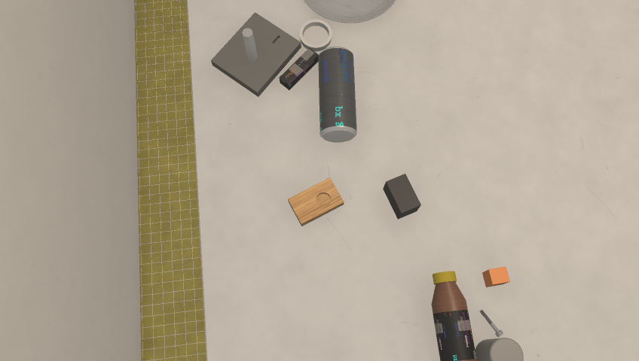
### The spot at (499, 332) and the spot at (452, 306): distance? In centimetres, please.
Approx. 8.3 cm

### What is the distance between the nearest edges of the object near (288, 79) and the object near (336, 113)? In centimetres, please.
Approx. 0.6 cm

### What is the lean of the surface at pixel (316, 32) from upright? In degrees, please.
Approx. 90 degrees

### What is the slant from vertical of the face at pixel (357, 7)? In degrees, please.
Approx. 90 degrees

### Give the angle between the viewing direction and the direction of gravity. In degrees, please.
Approx. 18 degrees

